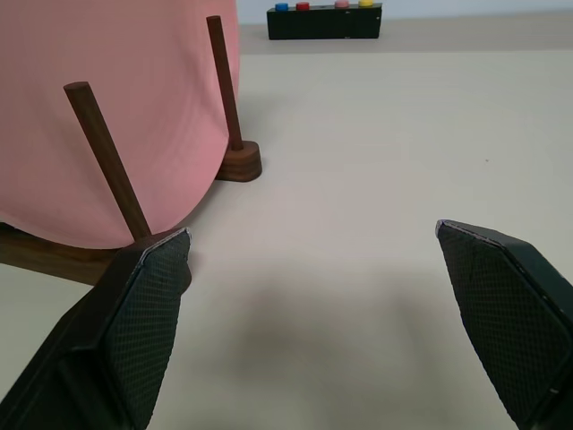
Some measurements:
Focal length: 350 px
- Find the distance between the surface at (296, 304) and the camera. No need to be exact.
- 148 millimeters
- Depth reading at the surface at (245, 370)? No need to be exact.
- 128 millimeters
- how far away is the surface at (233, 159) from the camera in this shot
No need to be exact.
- 219 millimeters
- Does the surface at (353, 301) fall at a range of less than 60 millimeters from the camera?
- no
